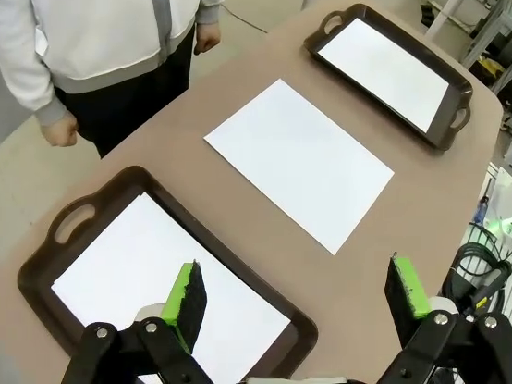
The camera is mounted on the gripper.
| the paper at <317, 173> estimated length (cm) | 29 |
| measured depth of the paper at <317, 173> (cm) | 59 |
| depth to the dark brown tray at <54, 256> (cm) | 41 |
